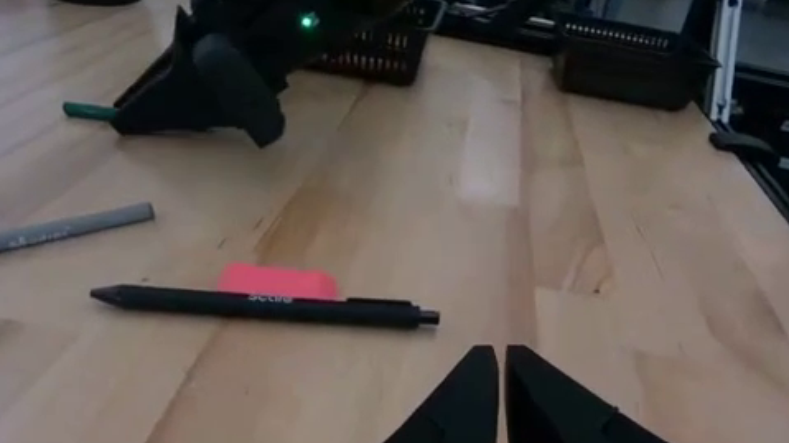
Q1. Suppose wrapping paper unrolled sideways across the frame reached the pink eraser block at [244, 279] first and the grey crayon second. Which edge, left or right, did it start at? Answer in JSON.
A1. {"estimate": "right"}

Q2. Which way would a fan aimed from the pink eraser block at [244, 279] at the grey crayon push the air, left or right as seen by the camera? Answer in JSON.
A2. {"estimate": "left"}

